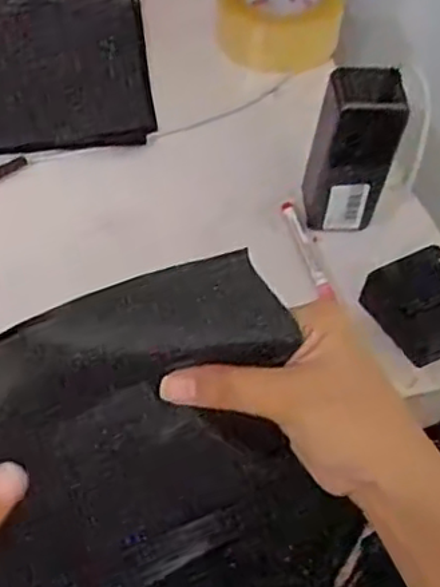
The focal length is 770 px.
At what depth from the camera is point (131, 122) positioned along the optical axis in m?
0.717

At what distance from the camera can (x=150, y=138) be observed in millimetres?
718

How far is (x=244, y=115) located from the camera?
2.470 ft

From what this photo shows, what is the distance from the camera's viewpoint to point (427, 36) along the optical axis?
40.69 inches

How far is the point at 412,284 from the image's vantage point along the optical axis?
597mm

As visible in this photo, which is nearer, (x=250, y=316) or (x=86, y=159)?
(x=250, y=316)

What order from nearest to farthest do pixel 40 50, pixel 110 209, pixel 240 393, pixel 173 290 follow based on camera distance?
1. pixel 240 393
2. pixel 173 290
3. pixel 110 209
4. pixel 40 50

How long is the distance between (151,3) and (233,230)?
340 mm

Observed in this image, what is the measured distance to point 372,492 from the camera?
0.333 m

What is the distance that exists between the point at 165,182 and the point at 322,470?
400mm

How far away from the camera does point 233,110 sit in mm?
760

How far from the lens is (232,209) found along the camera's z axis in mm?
666

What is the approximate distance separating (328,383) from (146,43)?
58.5cm

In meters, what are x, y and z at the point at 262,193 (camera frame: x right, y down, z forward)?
(0.036, -0.086, 0.674)

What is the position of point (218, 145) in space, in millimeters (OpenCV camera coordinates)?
(-2, -137, 722)

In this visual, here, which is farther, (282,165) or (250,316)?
(282,165)

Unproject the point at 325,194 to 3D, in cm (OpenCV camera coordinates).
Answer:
(8.4, -7.9, 63.2)

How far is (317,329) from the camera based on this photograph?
13.16 inches

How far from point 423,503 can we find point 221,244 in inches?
14.03

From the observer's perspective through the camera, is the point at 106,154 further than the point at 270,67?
No

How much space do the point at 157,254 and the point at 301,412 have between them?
332mm

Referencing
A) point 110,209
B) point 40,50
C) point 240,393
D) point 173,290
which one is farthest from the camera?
point 40,50

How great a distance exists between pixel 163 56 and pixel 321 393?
57.6cm
